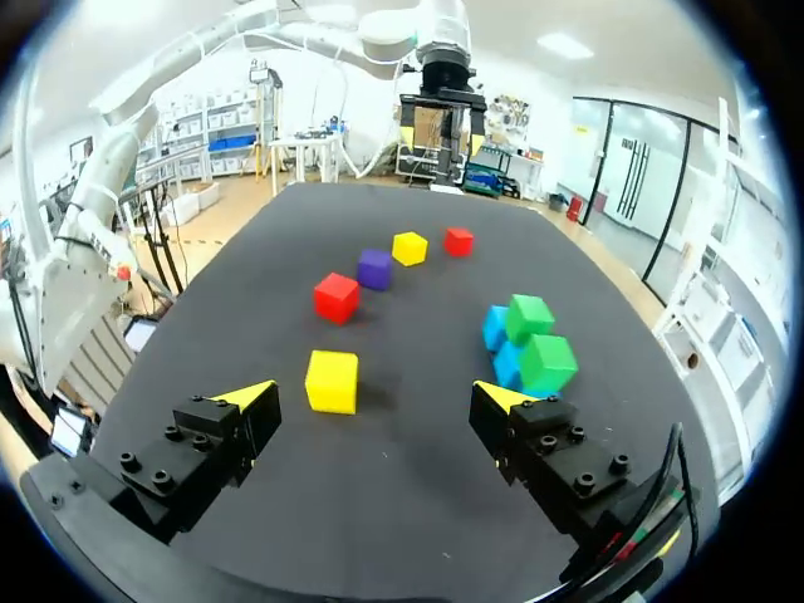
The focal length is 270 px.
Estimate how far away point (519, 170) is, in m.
3.927
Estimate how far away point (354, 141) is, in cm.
366.2
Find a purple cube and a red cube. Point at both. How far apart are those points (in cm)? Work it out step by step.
Purple cube: pixel (374, 263), depth ~ 27.2 cm
Red cube: pixel (336, 295), depth ~ 22.5 cm
Gap in the image plane ~ 4.6 cm
Depth gap = 27.2 - 22.5 = 4.7 cm
Distance = sqrt(gap in the image plane**2 + depth gap**2) = sqrt(4.6**2 + 4.7**2) = 6.6 cm
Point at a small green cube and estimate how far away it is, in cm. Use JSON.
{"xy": [529, 317], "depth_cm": 17.6}
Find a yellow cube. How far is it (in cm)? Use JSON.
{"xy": [331, 383], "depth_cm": 15.4}
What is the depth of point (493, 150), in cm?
349.6
